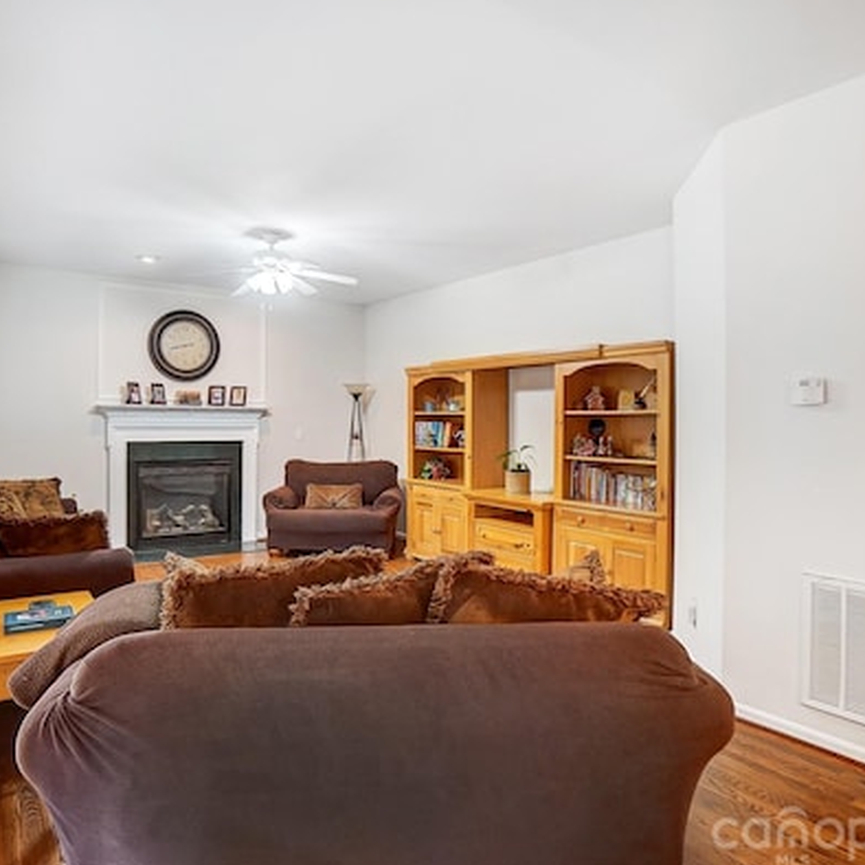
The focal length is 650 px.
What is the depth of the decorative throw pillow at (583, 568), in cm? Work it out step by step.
Opposite edges: (565, 572), (606, 572)
Real size ~ 10.8 cm
Size in the image = 606 - 565 = 41 px
Distance from the camera = focal length * real size / size in the image = 650 * 10.8 / 41 = 171.2 cm
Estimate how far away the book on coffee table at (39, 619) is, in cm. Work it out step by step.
Opposite edges: (3, 620), (75, 611)
Real size ~ 26.7 cm
Size in the image = sqrt((75 - 3)**2 + (620 - 611)**2) = 73 px
Distance from the camera = focal length * real size / size in the image = 650 * 26.7 / 73 = 237.7 cm
